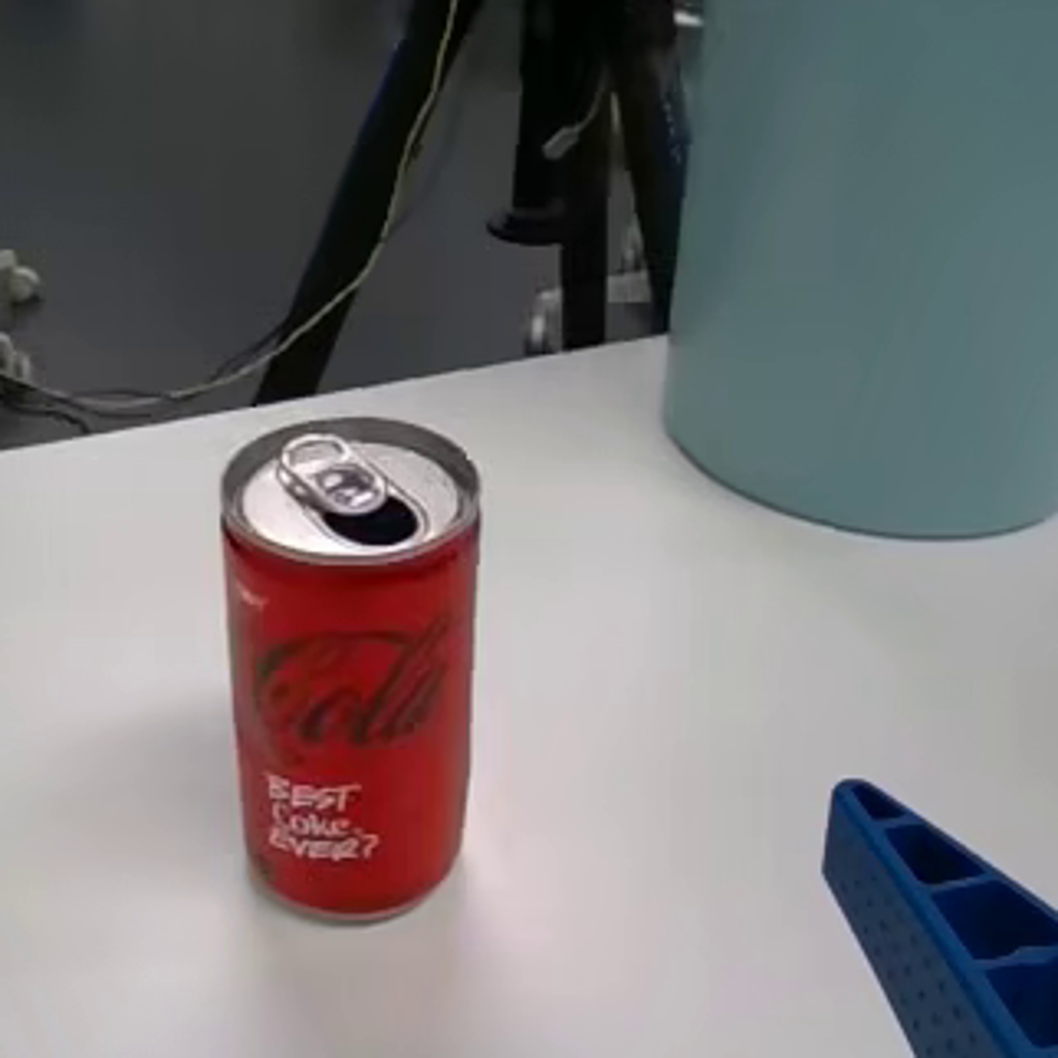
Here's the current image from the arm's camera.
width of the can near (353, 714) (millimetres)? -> 49 mm
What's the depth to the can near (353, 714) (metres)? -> 0.253 m
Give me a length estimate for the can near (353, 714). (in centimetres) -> 11.0 cm
